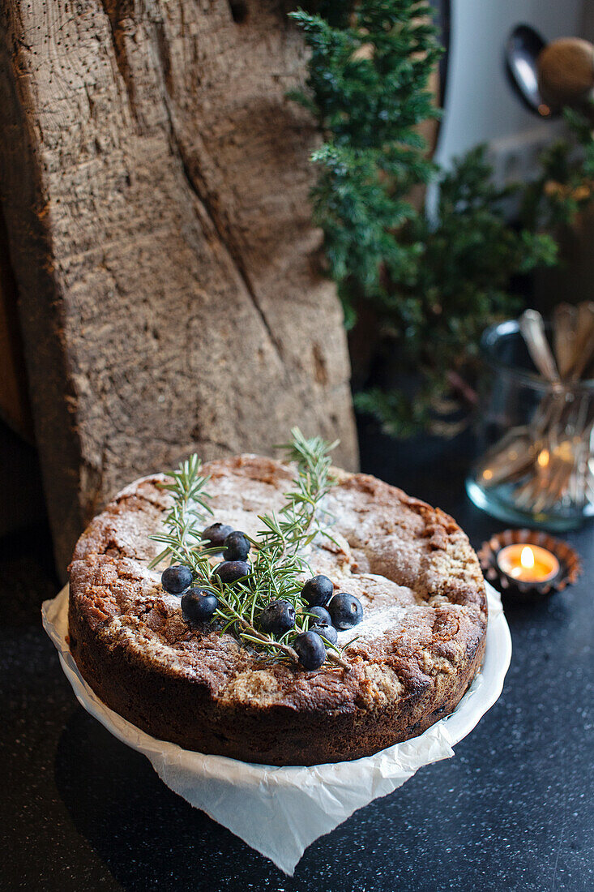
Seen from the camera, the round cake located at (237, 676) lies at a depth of 53.9 cm.
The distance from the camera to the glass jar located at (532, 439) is 82.6 cm.
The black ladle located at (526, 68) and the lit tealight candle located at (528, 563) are 39.7 cm apart.
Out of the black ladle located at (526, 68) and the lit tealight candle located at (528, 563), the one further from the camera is the black ladle.
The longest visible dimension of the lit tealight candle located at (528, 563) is 4.2 cm.
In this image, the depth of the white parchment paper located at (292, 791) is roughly 53.0 cm.
